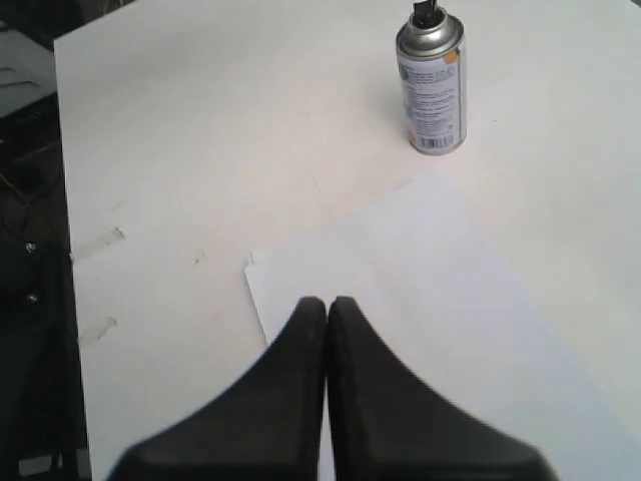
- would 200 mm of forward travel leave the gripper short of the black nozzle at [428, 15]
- yes
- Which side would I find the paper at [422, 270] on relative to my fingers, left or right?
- right
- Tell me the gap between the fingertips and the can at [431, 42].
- ~356 mm
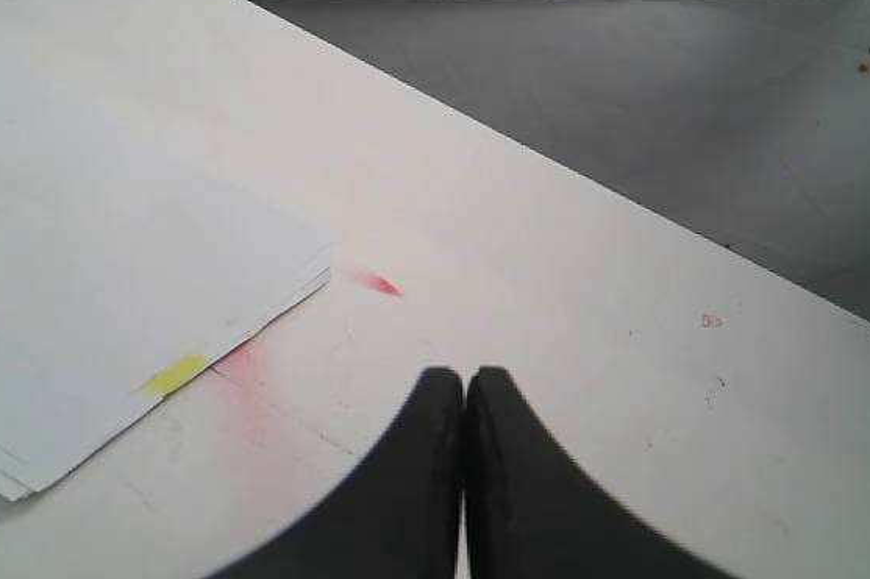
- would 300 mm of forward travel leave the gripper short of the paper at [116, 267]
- no
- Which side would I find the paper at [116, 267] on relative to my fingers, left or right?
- left
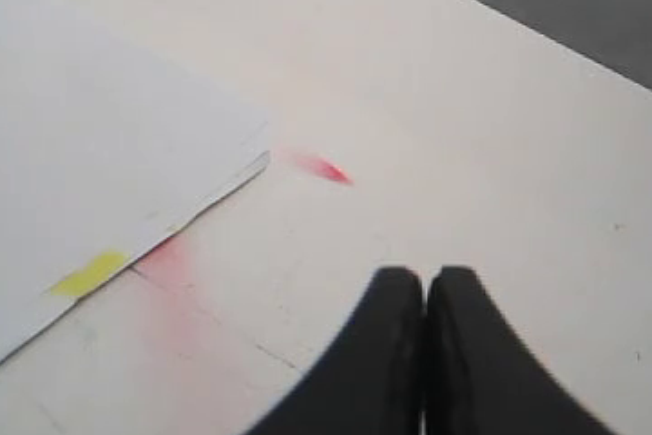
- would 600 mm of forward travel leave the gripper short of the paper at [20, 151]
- no
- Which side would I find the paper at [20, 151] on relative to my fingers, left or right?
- left
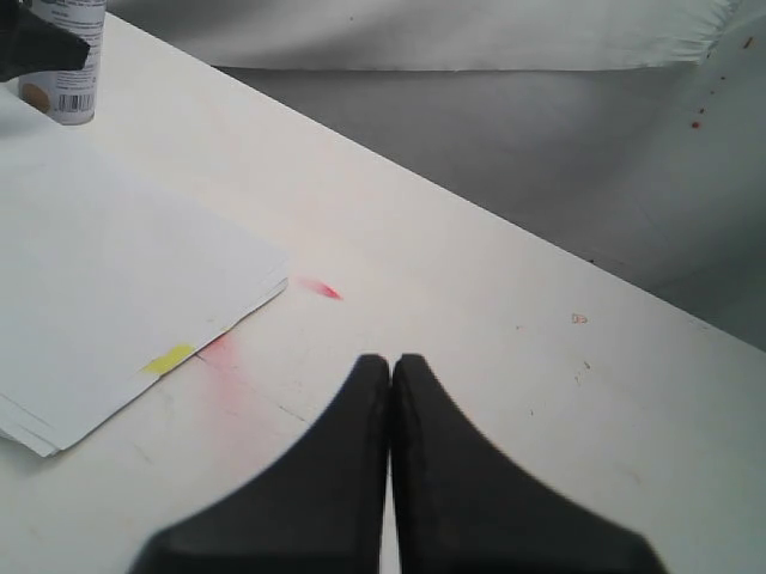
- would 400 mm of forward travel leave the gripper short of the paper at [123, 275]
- no
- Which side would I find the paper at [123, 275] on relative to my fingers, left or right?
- left
